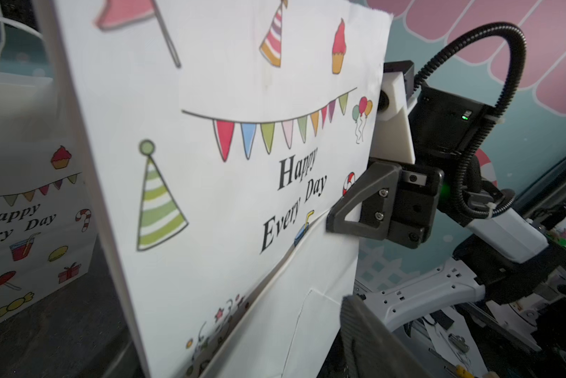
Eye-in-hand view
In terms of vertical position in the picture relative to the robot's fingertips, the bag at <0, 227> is further up.
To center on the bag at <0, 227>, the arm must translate left.
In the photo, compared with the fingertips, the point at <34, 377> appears lower.
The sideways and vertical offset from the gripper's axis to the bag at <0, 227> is 26.2 cm left and 6.8 cm down.
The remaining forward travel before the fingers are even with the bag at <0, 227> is 13.7 cm.
